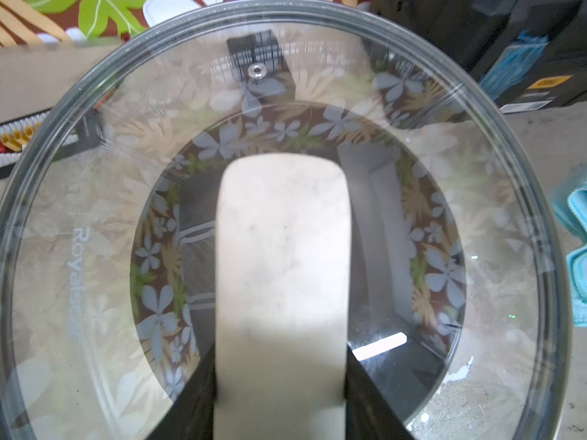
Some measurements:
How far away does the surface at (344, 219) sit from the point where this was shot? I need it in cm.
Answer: 7.7 centimeters.
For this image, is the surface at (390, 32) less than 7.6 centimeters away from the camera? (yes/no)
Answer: No.
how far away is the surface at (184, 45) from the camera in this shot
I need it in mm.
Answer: 144 millimeters.
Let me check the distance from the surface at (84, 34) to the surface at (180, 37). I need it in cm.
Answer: 43.5 centimeters.
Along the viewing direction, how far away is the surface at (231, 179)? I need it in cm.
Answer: 7.5 centimeters.
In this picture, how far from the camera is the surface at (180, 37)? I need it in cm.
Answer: 14.0 centimeters.
